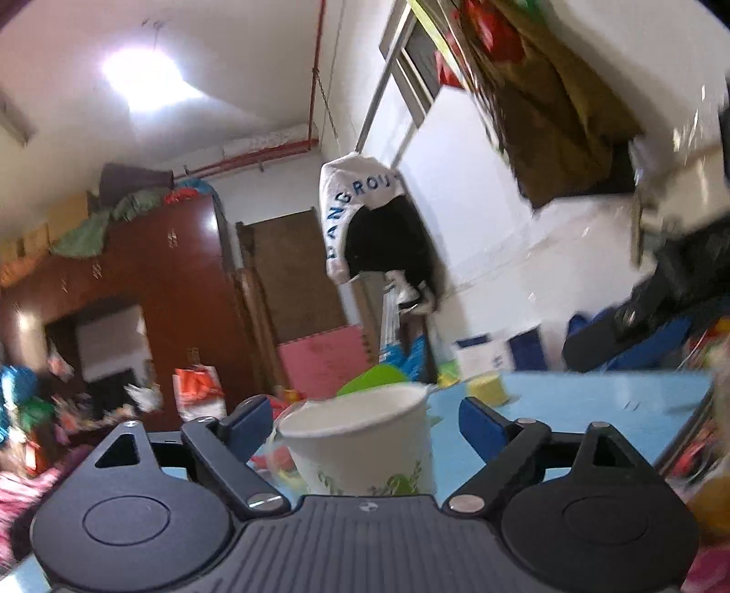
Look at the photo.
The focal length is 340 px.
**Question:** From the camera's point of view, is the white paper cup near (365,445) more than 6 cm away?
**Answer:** Yes

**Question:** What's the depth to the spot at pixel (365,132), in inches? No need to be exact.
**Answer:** It's roughly 56 in from the lens.

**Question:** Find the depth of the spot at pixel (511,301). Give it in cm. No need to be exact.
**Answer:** Somewhere near 103 cm.

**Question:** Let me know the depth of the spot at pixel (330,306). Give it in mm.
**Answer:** About 3003 mm from the camera.

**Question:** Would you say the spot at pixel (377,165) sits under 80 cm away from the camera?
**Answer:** No

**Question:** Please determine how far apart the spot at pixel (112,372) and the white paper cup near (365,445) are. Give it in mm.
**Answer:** Just about 3369 mm.

